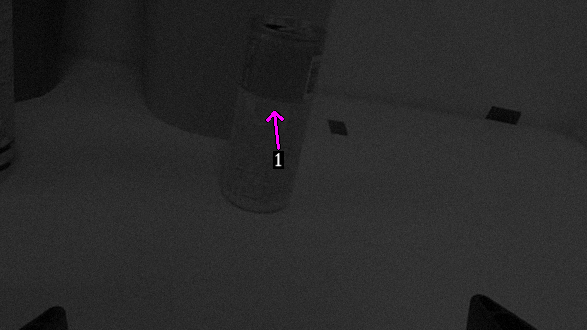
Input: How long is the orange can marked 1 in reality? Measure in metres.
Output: That's around 0.139 m.
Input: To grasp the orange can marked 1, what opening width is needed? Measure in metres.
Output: My estimate is 0.051 m.
